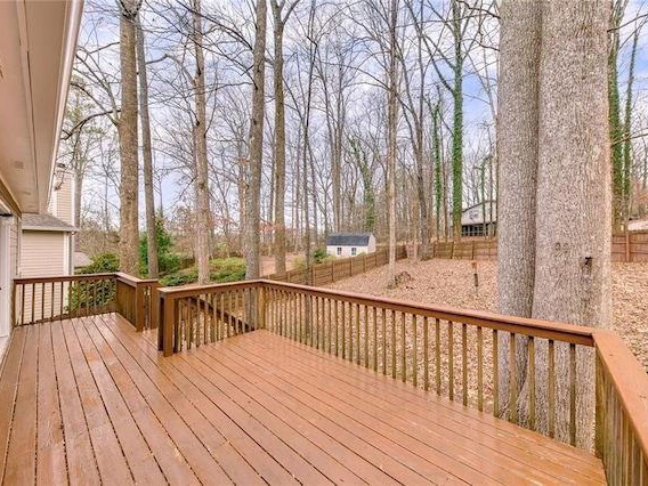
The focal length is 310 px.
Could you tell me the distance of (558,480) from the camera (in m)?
1.63

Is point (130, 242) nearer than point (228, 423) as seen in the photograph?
No

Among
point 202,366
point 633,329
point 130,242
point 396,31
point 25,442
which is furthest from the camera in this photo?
point 396,31

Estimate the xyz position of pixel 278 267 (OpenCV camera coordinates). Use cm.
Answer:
(-148, 82, 1038)

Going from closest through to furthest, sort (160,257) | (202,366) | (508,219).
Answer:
(508,219)
(202,366)
(160,257)

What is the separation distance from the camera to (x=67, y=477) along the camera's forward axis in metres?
1.85

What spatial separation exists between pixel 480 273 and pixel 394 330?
9290 mm

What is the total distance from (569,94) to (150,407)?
4.16 meters

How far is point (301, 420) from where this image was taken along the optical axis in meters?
2.34

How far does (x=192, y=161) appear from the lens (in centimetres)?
1354

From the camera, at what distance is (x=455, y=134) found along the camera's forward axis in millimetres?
15313

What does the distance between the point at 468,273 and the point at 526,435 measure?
976cm

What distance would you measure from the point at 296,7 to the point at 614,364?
9428 mm

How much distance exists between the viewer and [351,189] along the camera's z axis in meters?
24.0

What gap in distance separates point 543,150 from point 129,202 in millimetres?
6916

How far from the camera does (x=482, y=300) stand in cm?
773

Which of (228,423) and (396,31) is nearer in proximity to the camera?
(228,423)

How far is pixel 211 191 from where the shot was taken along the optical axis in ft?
58.6

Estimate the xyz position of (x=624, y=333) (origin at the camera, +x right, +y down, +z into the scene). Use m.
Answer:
(5.14, 1.55, 5.12)

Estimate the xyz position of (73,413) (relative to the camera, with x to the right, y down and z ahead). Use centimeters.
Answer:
(-198, 135, 254)

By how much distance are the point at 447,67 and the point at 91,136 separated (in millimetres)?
16374

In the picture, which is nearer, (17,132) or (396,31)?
(17,132)

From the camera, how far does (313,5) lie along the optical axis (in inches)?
335
